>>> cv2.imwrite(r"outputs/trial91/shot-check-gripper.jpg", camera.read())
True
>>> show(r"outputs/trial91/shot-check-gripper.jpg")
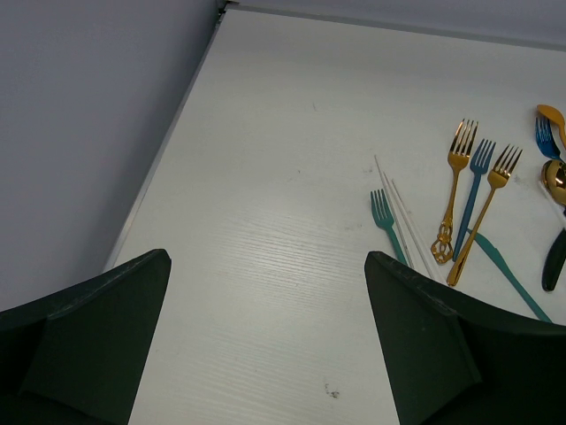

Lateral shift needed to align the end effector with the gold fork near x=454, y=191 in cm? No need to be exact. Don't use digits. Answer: right: twenty-three centimetres
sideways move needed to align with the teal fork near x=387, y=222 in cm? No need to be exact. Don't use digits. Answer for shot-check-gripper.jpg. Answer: right: fourteen centimetres
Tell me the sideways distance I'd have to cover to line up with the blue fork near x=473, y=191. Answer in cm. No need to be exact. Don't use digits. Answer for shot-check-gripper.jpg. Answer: right: twenty-five centimetres
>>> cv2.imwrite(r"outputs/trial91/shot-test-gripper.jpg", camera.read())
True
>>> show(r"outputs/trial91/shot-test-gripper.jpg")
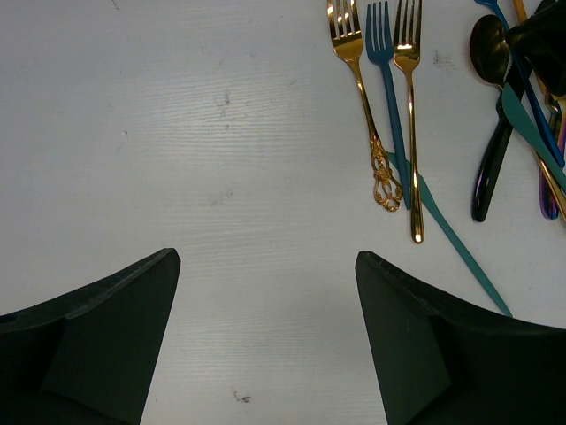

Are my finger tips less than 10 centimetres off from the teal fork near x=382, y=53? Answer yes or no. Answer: no
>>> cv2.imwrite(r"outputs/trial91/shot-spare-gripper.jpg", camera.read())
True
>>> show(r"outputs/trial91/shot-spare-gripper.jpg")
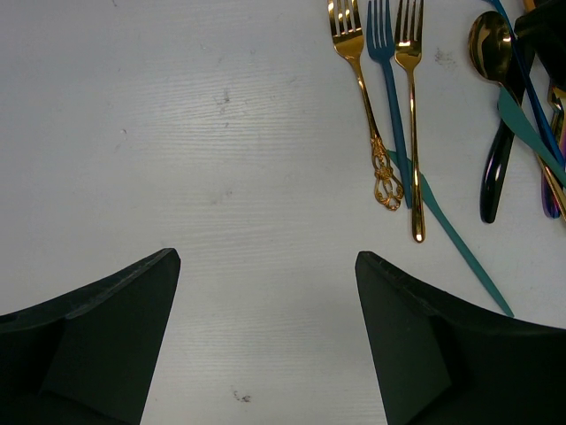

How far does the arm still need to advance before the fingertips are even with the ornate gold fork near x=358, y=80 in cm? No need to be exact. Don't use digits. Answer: twenty centimetres
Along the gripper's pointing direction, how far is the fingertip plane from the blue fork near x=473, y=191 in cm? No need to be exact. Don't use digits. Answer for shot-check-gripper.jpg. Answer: twenty-two centimetres
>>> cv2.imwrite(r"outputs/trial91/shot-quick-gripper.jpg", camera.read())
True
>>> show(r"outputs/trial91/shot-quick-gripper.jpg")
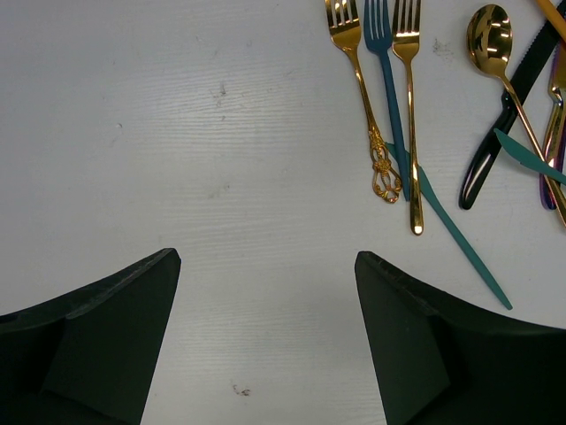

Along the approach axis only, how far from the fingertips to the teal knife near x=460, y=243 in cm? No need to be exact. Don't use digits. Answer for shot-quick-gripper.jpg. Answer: ten centimetres
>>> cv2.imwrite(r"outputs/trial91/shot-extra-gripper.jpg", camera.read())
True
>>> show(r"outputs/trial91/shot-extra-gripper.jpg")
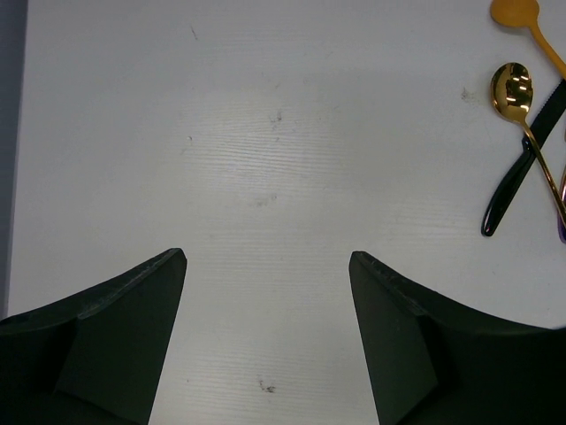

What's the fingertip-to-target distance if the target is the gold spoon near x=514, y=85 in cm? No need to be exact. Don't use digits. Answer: thirty-two centimetres
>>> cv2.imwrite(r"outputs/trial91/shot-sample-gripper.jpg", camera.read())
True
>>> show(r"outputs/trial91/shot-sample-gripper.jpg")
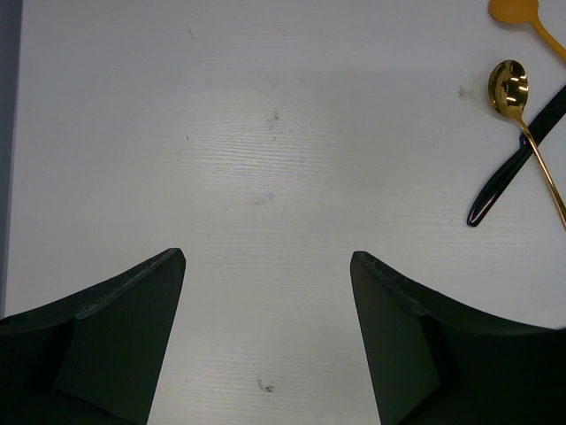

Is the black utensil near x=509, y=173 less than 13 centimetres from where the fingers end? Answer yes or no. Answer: no
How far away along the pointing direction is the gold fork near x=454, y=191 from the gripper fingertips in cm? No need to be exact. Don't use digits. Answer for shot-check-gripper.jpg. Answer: twenty-two centimetres
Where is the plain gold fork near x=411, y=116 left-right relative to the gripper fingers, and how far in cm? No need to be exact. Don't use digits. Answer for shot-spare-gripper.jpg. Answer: right: twelve centimetres
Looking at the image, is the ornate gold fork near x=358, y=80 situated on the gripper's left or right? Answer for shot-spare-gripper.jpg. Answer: right
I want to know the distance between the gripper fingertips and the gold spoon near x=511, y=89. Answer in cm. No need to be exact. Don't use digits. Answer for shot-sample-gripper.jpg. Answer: thirty-two centimetres
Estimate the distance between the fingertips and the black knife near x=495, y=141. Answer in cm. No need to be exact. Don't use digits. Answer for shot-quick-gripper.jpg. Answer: twenty-six centimetres
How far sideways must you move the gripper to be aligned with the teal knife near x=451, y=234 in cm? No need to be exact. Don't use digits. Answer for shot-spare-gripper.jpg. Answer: right: sixteen centimetres
